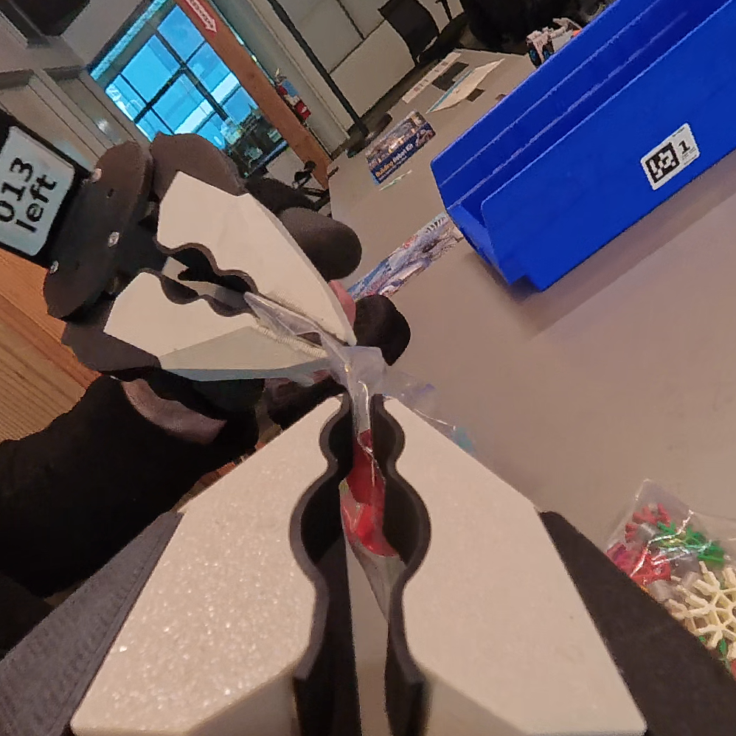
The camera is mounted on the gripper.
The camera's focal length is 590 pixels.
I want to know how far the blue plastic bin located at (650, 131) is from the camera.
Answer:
490 millimetres.
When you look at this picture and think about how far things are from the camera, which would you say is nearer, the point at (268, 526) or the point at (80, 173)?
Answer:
The point at (268, 526).
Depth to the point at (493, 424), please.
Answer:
453 millimetres.
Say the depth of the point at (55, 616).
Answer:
72 millimetres.
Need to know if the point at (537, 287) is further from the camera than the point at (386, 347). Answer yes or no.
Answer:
No.
